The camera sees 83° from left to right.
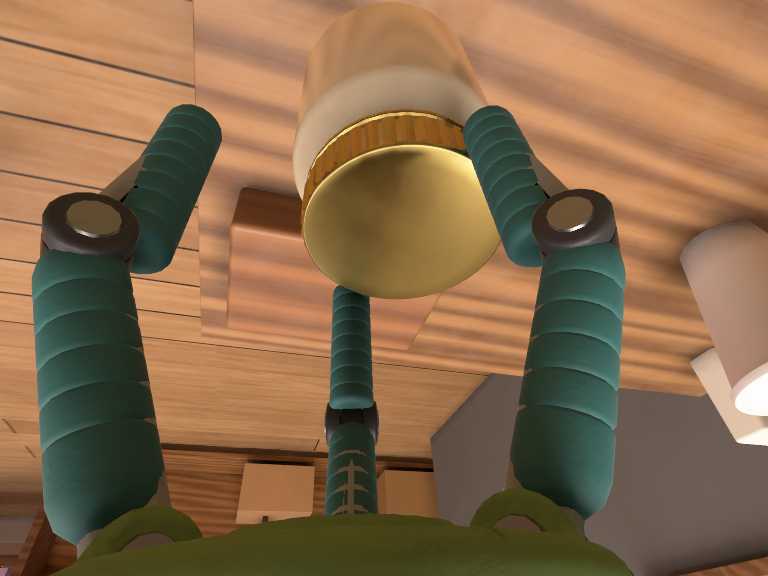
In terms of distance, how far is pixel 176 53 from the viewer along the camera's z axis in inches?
37.04

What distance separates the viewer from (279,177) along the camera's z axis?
16.18 inches

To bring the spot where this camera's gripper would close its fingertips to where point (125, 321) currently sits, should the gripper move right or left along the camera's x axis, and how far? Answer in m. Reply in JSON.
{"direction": "left", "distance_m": 0.030}

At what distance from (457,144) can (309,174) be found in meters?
0.04

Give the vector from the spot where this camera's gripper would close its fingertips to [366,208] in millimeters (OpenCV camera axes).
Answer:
(6, -1, 0)

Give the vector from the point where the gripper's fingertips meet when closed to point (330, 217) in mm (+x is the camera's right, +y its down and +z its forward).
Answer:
(-5, 1, 2)

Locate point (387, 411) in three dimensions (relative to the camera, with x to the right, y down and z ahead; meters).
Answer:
(0.019, 0.666, 2.334)

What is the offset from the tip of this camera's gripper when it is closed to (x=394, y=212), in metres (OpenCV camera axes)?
(0.014, 0.000, 0.002)

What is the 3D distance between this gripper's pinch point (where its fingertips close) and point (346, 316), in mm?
40

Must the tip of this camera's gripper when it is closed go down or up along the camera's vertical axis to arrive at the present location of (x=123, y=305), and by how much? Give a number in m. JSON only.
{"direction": "down", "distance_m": 0.025}

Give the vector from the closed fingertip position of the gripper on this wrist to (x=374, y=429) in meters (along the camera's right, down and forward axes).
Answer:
(0.008, 0.066, 0.005)

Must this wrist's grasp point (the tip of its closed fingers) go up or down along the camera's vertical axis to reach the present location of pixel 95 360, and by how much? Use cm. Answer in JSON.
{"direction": "down", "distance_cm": 3.3}

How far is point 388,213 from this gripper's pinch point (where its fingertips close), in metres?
0.01

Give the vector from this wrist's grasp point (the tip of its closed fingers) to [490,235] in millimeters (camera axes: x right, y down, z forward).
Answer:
(45, 6, 11)

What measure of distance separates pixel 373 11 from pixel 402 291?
10.7 centimetres

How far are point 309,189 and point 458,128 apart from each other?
46 mm

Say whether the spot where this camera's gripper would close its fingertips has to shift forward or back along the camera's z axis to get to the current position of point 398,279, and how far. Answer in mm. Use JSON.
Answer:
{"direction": "forward", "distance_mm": 24}

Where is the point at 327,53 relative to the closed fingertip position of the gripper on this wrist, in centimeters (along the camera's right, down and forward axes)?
(-1.0, -6.3, 2.9)

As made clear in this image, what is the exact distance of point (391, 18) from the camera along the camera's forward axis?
15.7 cm

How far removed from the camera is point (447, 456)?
2.38 meters
